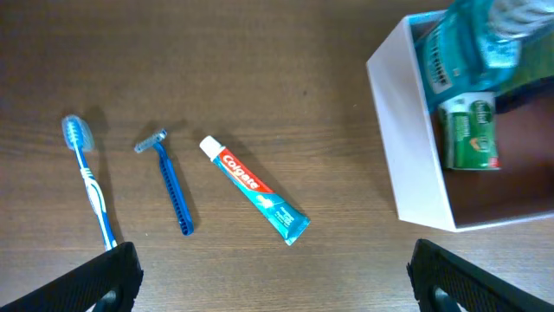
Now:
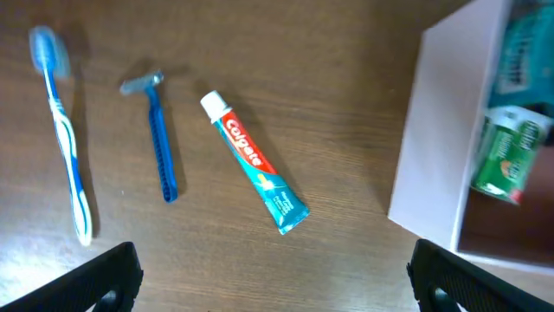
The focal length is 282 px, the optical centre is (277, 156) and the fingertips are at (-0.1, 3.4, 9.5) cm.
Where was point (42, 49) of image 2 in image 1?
[73, 133]
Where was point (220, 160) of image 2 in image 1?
[224, 191]
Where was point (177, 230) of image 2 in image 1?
[198, 259]
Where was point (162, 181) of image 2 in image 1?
[179, 218]
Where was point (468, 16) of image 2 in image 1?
[388, 47]
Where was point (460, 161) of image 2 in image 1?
[428, 156]
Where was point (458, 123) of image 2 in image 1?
[415, 127]
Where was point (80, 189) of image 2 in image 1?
[111, 238]
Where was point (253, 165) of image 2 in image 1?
[251, 188]
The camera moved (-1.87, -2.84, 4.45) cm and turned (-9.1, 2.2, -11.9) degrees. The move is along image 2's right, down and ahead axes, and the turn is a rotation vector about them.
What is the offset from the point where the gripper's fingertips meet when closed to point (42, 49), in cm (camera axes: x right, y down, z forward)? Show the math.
In image 1: (73, 133)
Lens distortion: small
Corrected for the turn = (73, 133) rotated by (9.1, -2.2, 11.9) degrees = (62, 40)
Shift in x = 62 - 42 = 20 px
Pixels from centre = 62 - 277 = -215 px
Depth = (focal length * move right - pixels from centre * move ahead) / shift = (282 * (-1.87) - (-215) * 4.45) / 20 = (-527.34 - (-956.75)) / 20 = 429.41 / 20 = 21.5 cm
Right of the camera ~ -18.2 cm
Down from the camera ~ -8.3 cm
From the fingertips = (right, down, depth) - fingertips = (-18.2, -8.3, 21.5) - (-0.1, 3.4, 9.5) = (-18.1, -11.7, 12.0) cm
Between the fingers? no
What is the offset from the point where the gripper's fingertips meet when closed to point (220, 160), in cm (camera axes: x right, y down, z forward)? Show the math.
In image 1: (224, 191)
Lens distortion: small
Corrected for the turn = (224, 191) rotated by (9.1, -2.2, 11.9) degrees = (212, 134)
Shift in y = 134 - 160 = -26 px
Pixels from centre = 134 - 156 = -22 px
Depth = (focal length * move down - pixels from centre * move ahead) / shift = (282 * (-2.84) - (-22) * 4.45) / (-26) = (-800.88 - (-97.9)) / (-26) = -702.98 / (-26) = 27.0 cm
Right of the camera = (x - centre x) * depth / focal length = (220 - 277) * 27.0 / 282 = -5.5 cm
Down from the camera = (y - centre y) * depth / focal length = (160 - 156) * 27.0 / 282 = 0.4 cm
From the fingertips = (right, down, depth) - fingertips = (-5.5, 0.4, 27.0) - (-0.1, 3.4, 9.5) = (-5.4, -3.0, 17.5) cm
Between the fingers? no
